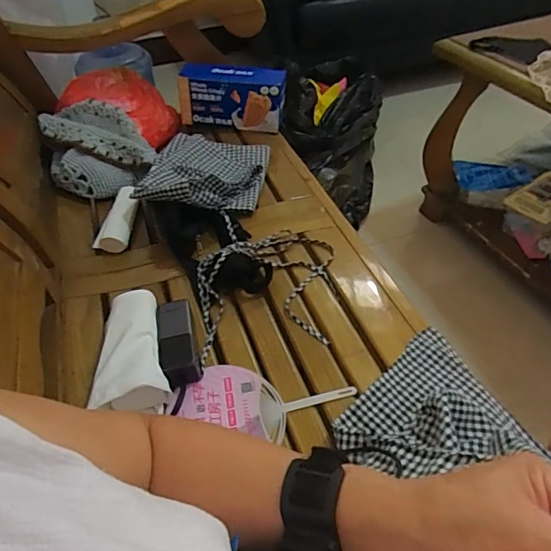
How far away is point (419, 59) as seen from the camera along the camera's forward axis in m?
1.764

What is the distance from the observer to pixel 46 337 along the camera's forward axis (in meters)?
0.740

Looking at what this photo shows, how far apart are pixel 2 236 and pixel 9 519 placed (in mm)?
614

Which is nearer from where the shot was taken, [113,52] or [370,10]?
[113,52]

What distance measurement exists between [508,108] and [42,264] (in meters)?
1.213

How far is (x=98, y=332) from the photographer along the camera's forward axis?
0.772 metres

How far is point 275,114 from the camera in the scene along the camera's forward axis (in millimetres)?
1172

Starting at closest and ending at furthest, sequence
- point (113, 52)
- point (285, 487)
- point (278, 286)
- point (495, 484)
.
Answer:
point (495, 484) → point (285, 487) → point (278, 286) → point (113, 52)

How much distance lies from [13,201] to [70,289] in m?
0.174

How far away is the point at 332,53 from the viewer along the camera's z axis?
5.392 feet

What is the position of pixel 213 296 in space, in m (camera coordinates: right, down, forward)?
(-0.106, 0.034, 0.811)

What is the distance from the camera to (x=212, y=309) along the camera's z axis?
2.631 ft

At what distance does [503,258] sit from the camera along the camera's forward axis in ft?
3.715

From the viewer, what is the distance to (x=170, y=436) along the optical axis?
350 mm

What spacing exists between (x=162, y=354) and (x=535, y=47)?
94.3cm

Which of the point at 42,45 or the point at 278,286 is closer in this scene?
the point at 278,286

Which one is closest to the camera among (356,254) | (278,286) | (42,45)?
(278,286)

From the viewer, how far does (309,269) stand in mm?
822

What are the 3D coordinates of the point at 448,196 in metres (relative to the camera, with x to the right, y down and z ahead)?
(0.466, -0.216, 1.302)

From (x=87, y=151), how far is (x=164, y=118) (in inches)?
8.46

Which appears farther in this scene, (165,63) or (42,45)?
(165,63)

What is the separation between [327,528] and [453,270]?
3.305ft

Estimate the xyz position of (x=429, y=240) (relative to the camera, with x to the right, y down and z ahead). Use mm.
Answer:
(406, -95, 1277)
